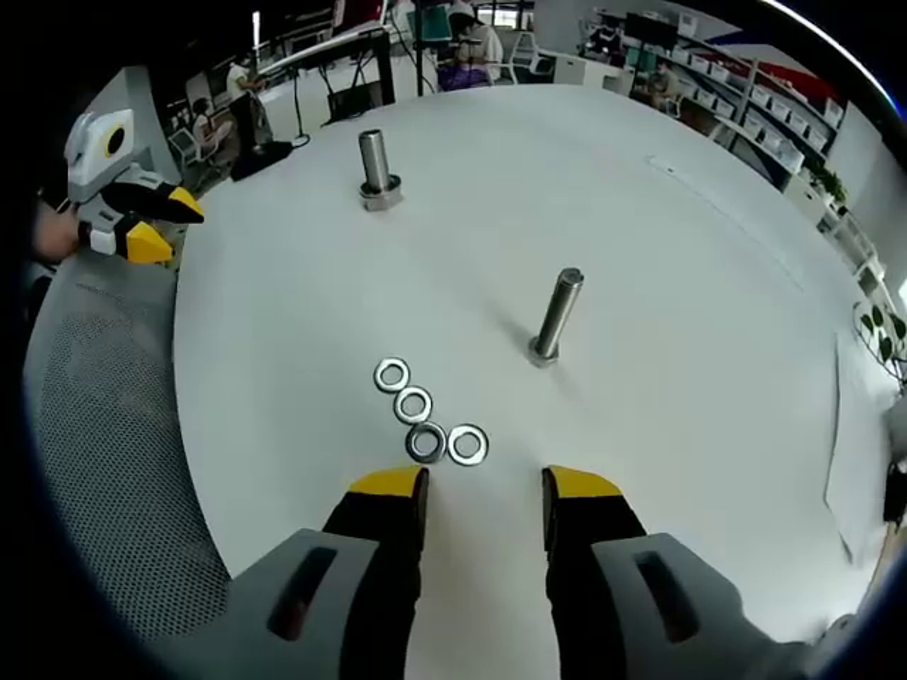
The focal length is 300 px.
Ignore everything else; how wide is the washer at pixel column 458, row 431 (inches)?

Looks like 0.7 in.

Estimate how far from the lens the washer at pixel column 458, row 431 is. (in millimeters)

It's roughly 137 mm from the lens.

